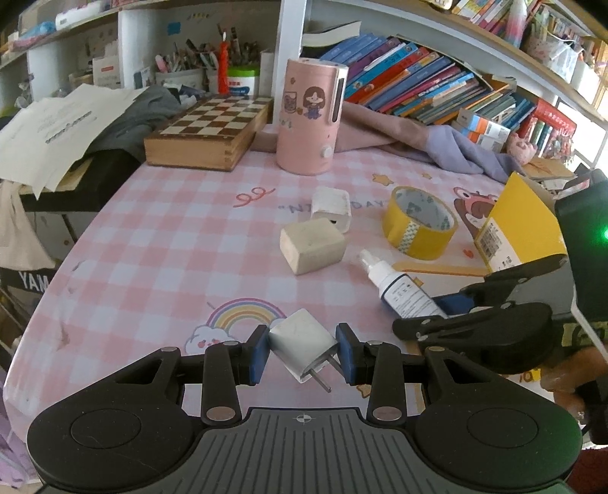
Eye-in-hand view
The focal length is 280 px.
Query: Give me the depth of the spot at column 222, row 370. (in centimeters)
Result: 7.9
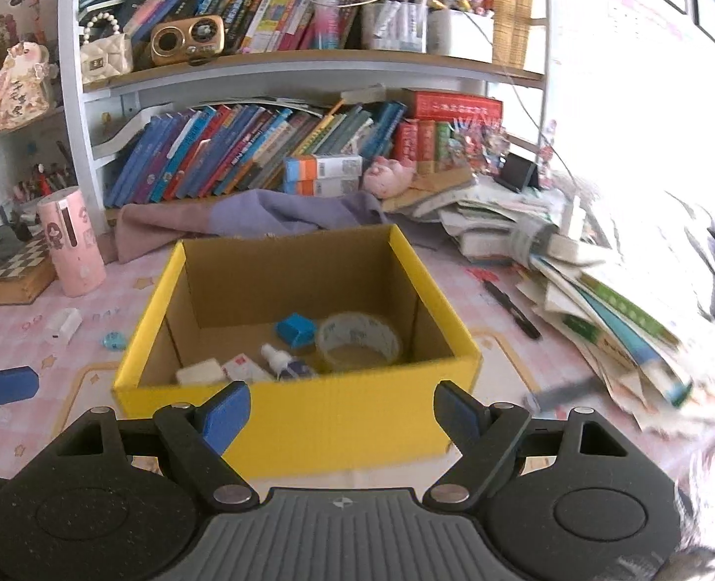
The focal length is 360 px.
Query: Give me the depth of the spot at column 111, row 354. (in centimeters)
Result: 37.1
